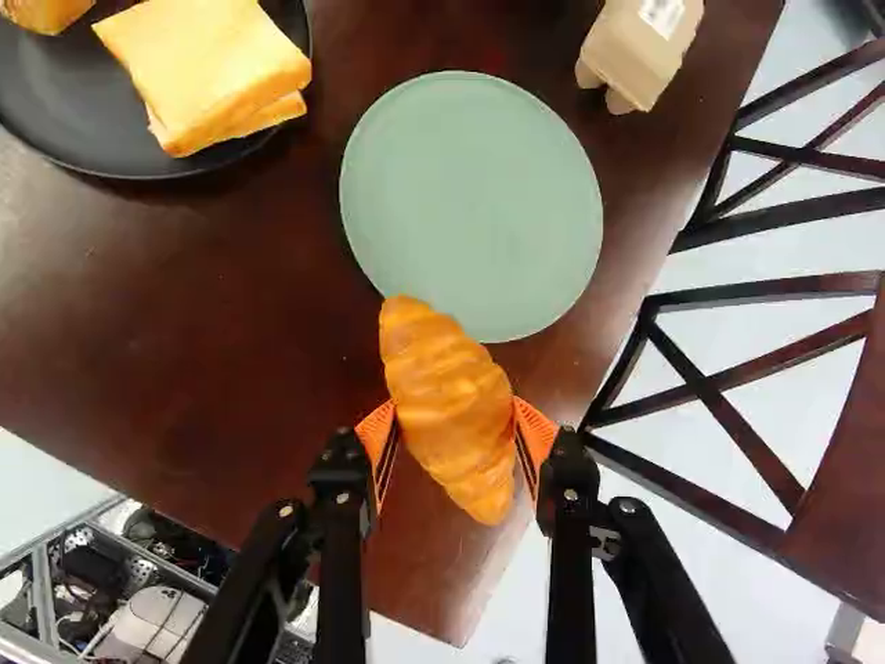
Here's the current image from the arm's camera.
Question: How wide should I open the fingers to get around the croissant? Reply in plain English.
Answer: It's about 6.1 centimetres across.

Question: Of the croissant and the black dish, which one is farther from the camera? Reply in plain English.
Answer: The black dish is the farther one.

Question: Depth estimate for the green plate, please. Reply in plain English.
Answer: About 31.5 centimetres.

